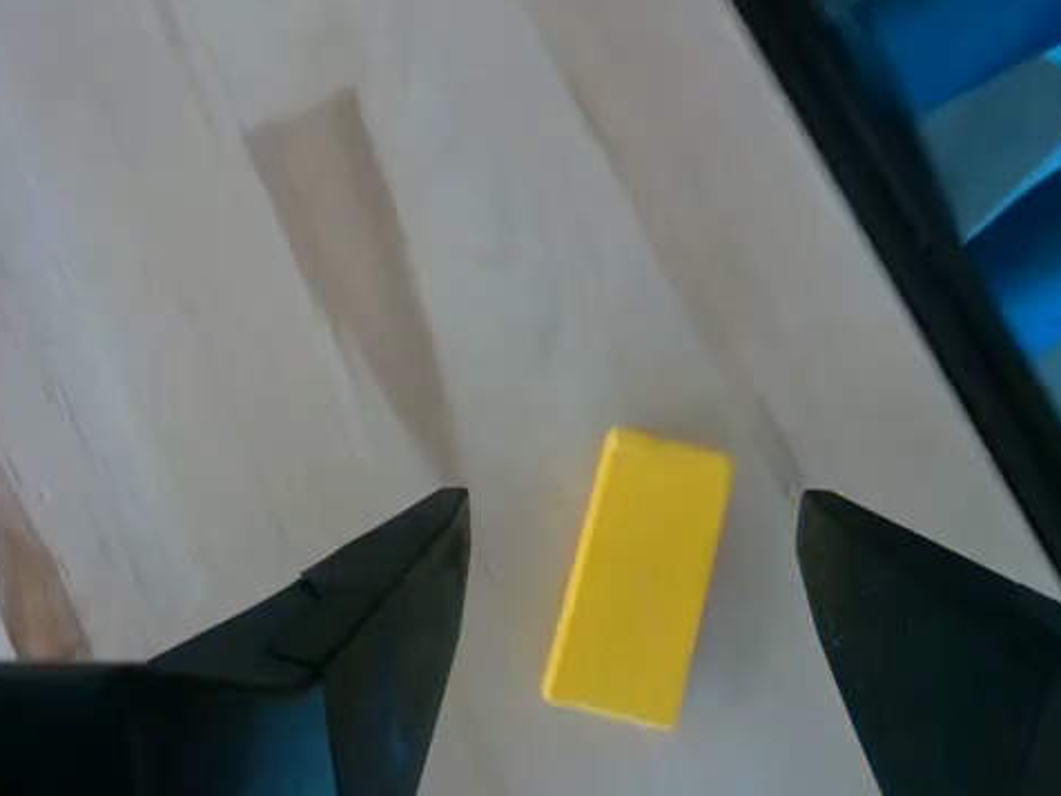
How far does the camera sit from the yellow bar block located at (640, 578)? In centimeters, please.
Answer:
15.5
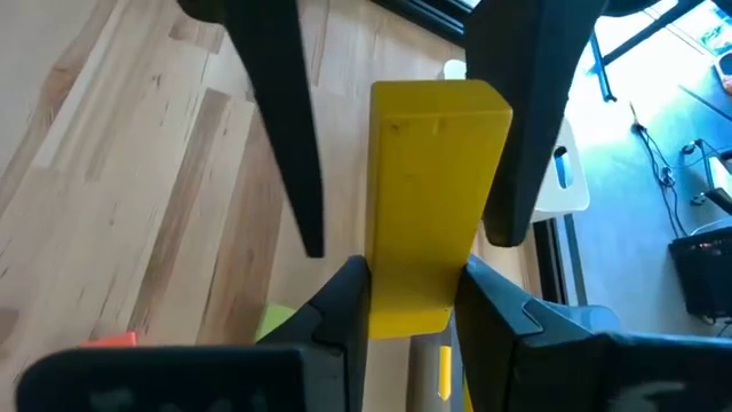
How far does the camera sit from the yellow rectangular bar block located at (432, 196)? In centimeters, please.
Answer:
8.1
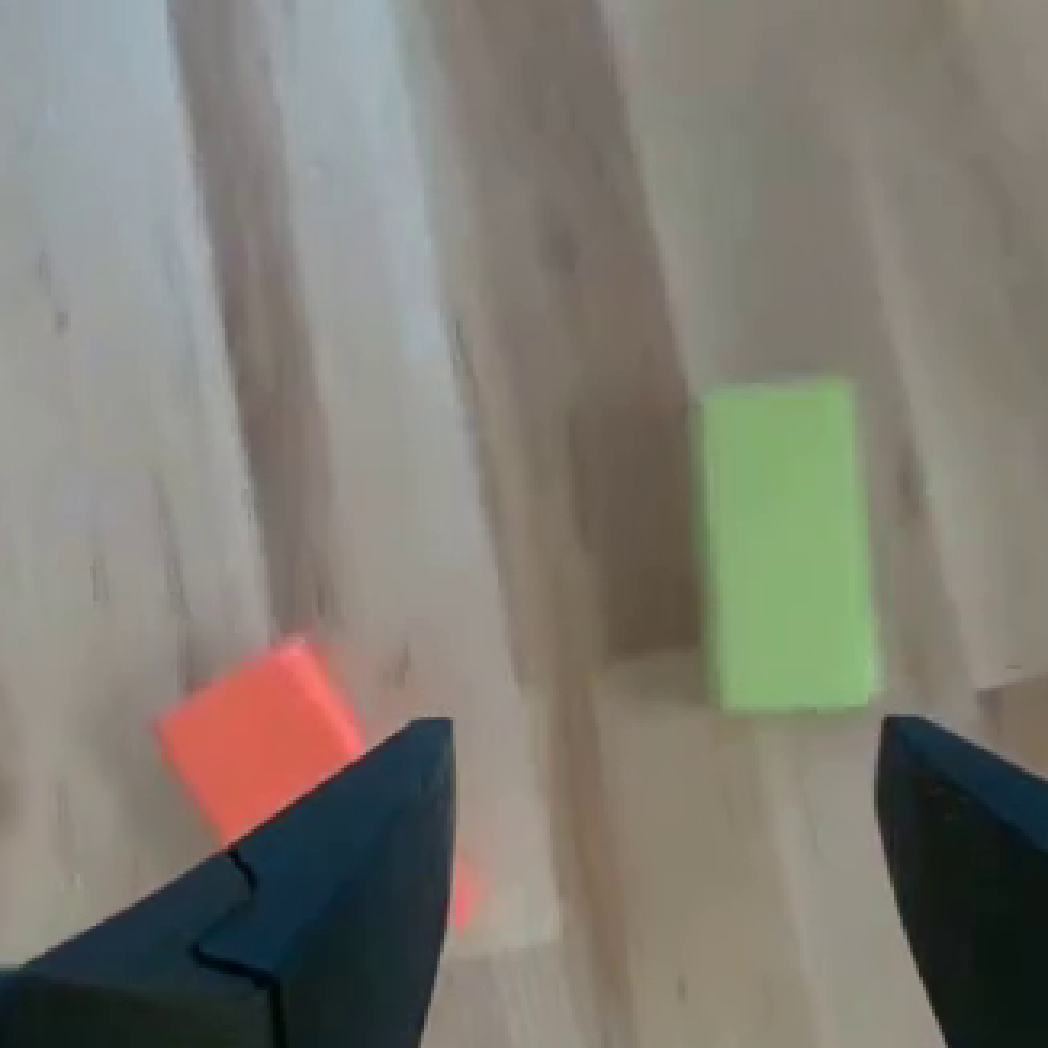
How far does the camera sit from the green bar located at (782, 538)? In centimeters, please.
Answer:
19.5
